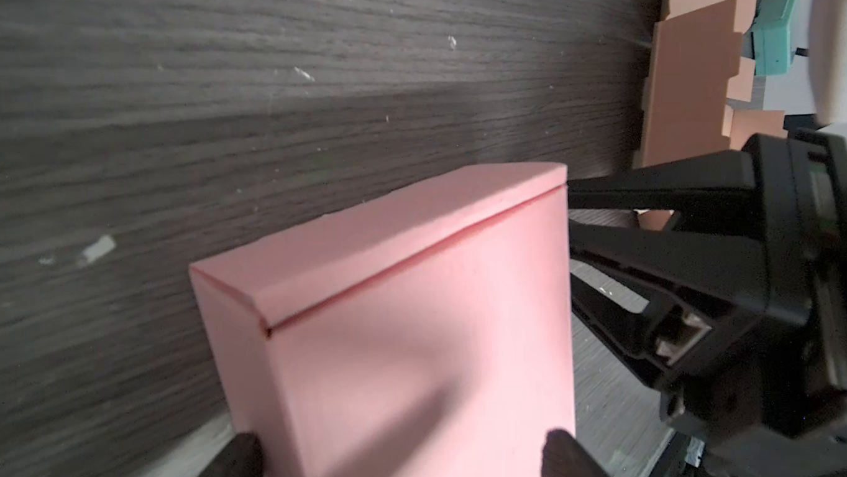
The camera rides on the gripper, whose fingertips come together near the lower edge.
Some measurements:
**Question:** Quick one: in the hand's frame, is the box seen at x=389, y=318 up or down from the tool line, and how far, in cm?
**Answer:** 3 cm up

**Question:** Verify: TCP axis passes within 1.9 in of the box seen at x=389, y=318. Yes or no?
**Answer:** Yes

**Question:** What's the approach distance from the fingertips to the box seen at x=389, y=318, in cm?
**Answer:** 1 cm

